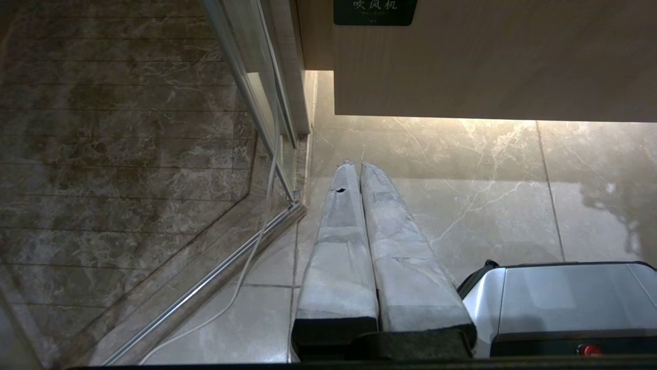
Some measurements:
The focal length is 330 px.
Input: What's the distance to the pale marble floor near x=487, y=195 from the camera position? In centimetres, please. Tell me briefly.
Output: The pale marble floor near x=487, y=195 sits about 75.0 cm away.
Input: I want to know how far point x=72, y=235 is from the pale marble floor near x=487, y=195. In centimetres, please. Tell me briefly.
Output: The distance is about 90.7 cm.
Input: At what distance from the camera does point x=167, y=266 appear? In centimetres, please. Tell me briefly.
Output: 67.4 cm, roughly.
